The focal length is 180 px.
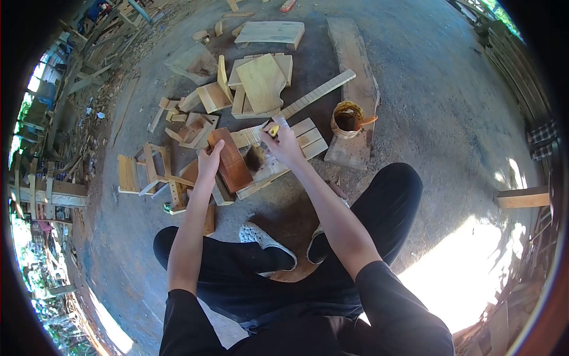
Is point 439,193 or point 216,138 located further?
point 439,193

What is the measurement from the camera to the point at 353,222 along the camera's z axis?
0.36 m

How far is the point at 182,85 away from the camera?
36.82 inches

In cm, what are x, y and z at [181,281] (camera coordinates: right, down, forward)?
(-23.0, 21.5, 31.3)

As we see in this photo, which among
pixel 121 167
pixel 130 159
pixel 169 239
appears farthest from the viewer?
pixel 130 159

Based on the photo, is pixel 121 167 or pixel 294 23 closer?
pixel 121 167

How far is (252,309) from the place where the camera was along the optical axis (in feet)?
1.31

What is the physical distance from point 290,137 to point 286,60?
0.56 m

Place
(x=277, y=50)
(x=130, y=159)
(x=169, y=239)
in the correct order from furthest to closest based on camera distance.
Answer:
(x=277, y=50) → (x=130, y=159) → (x=169, y=239)

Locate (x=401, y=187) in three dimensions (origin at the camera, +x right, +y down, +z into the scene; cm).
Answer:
(24.3, 0.6, 32.5)

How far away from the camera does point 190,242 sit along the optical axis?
37.3 centimetres

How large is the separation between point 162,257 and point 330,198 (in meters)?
0.50

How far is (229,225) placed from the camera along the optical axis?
2.651 ft

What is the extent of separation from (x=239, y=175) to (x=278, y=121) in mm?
286

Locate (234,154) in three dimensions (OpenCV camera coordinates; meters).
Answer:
(-0.153, -0.088, 0.530)

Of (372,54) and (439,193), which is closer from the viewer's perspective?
(439,193)

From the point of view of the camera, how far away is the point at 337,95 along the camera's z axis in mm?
750

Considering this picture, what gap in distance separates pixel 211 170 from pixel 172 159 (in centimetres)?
61.8

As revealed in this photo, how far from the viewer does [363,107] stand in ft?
2.24

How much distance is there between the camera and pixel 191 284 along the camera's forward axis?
325 mm

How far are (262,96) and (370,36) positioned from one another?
2.677ft

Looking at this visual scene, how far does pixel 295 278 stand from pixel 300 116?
2.422 ft

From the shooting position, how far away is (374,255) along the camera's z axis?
31.5 centimetres
